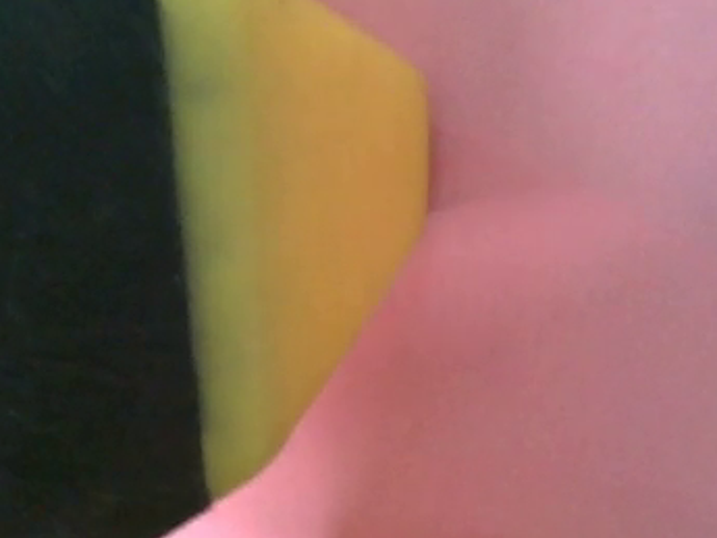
depth of the sheet at (636, 377) (centimeters):
8
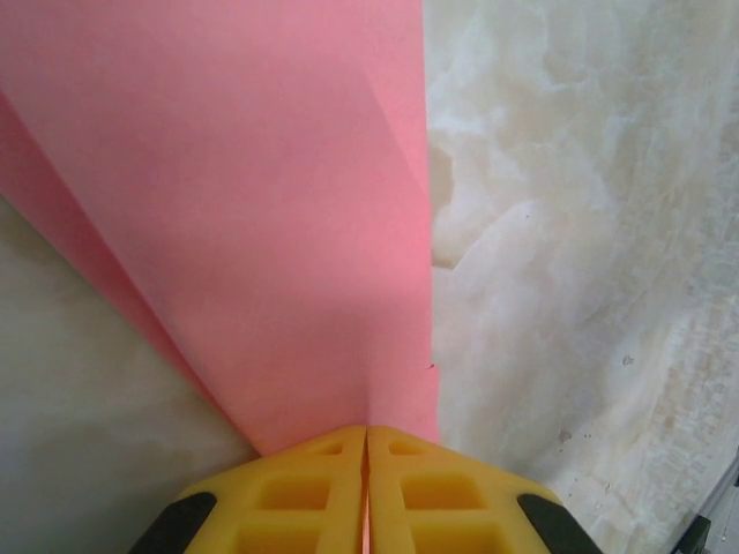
depth of the sheet at (254, 208) (centimeters):
7
